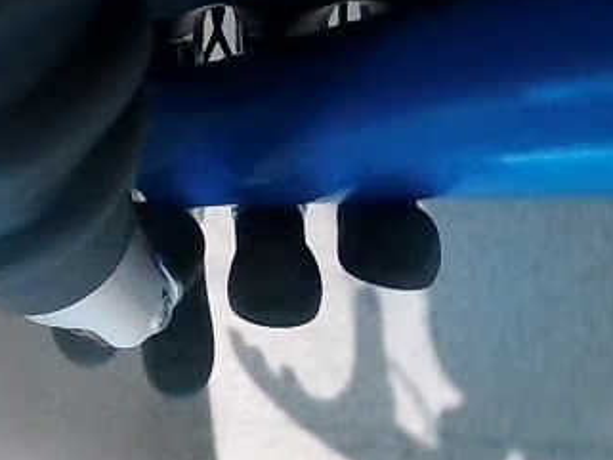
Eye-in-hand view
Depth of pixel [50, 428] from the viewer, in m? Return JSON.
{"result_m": 0.542}
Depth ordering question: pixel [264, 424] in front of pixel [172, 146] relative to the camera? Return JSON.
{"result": false}
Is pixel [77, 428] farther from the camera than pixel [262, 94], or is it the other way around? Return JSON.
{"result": "pixel [77, 428]"}
